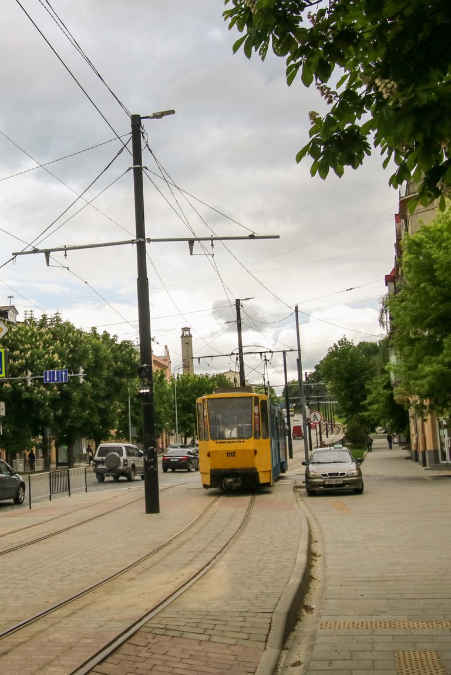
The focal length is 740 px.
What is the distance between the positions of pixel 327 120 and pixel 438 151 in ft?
2.95

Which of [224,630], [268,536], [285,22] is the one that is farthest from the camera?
[268,536]

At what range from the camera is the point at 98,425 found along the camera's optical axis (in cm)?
6125

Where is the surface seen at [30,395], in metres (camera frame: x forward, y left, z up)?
(48.38, 12.79, -3.84)

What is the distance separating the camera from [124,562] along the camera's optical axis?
10.7m

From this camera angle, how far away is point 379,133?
190 inches

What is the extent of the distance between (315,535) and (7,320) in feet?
149

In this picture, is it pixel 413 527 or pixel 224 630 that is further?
pixel 413 527

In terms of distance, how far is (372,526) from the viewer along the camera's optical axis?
45.2ft

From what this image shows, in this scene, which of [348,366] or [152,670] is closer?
[152,670]

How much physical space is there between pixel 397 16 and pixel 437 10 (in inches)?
12.0

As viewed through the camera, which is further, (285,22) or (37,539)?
(37,539)

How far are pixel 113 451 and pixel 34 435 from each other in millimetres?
16287

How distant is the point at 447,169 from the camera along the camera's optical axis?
515 cm

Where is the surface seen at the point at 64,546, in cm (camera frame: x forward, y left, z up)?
(1265, 277, -360)

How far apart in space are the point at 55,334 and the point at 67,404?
520 centimetres

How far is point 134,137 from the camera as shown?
60.1ft

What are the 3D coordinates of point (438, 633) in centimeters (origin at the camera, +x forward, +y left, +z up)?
(607, -175, -244)

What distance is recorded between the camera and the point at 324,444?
5694cm

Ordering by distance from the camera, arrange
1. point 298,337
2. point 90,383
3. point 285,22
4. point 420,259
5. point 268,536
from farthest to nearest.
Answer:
point 90,383 > point 298,337 > point 420,259 > point 268,536 > point 285,22

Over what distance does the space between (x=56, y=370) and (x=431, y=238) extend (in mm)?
19109

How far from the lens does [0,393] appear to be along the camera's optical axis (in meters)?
47.5

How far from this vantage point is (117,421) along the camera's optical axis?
63.4 metres
